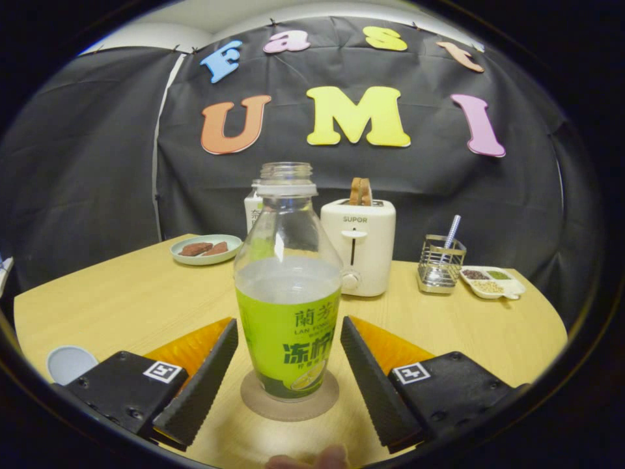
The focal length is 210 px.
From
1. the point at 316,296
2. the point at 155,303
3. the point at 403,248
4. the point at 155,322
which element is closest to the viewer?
the point at 316,296

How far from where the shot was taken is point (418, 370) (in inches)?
2.52

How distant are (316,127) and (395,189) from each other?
13.02 inches

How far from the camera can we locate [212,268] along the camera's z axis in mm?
443

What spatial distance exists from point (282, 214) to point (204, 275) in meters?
0.378

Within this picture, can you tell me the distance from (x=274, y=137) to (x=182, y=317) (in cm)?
64.0

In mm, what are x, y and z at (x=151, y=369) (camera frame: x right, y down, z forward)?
(-69, 69, 51)

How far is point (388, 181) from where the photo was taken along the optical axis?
56.5cm

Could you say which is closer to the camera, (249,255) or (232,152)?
(249,255)

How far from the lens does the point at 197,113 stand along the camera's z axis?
662mm

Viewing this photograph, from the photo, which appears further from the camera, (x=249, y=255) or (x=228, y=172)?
(x=228, y=172)

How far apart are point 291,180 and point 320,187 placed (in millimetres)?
524

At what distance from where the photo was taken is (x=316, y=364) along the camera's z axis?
115 millimetres

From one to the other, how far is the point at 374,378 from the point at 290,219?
104 mm

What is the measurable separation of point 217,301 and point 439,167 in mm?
674

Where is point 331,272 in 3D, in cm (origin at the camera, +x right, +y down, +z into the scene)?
(1.0, 2.3, 11.0)

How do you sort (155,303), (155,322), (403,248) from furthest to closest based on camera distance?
(403,248)
(155,303)
(155,322)

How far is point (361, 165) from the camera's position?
22.84 inches

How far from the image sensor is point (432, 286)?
1.109 ft

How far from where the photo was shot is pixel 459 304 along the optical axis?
11.36 inches

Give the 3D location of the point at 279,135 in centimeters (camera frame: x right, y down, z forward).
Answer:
(-10.1, -37.5, 61.6)

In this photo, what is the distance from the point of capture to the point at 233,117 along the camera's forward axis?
2.090ft
